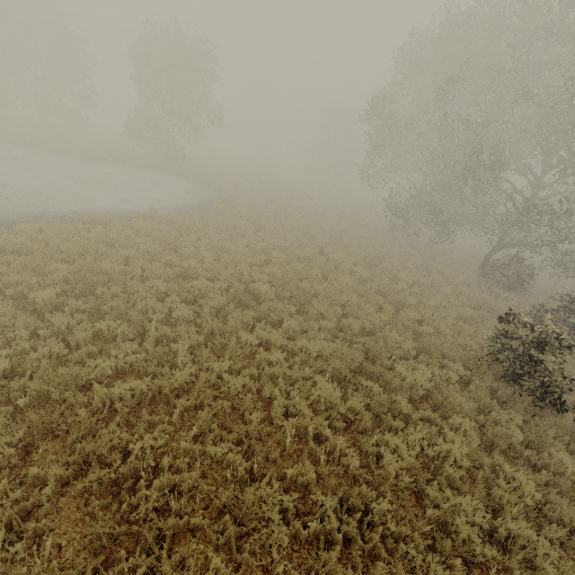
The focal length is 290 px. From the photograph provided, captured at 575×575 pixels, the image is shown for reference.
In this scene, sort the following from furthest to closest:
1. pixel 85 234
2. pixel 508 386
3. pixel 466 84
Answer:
pixel 466 84 > pixel 85 234 > pixel 508 386

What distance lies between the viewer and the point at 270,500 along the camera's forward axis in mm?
3912

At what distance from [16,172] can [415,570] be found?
23763 mm

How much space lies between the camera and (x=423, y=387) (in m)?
7.24

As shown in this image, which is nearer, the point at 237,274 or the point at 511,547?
the point at 511,547

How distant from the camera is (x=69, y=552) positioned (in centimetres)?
343

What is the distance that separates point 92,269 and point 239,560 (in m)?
8.08

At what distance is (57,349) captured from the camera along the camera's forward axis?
5.59 m

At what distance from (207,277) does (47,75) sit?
34934 mm

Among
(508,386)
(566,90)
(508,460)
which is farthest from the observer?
(566,90)

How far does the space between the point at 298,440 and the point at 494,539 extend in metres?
3.46

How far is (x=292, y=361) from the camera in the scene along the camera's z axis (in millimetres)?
7141

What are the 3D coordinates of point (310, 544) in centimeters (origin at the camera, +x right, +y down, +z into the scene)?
(33, 369, 414)

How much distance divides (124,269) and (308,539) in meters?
8.72

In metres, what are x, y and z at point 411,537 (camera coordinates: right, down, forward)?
(1.90, 3.85, 4.43)

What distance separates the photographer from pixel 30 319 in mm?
6297

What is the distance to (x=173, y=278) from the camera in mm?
9555

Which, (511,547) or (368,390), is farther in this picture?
(368,390)

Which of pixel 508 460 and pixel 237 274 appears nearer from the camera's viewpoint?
pixel 508 460

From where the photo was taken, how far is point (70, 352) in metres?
6.01

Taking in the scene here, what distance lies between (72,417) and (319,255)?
453 inches
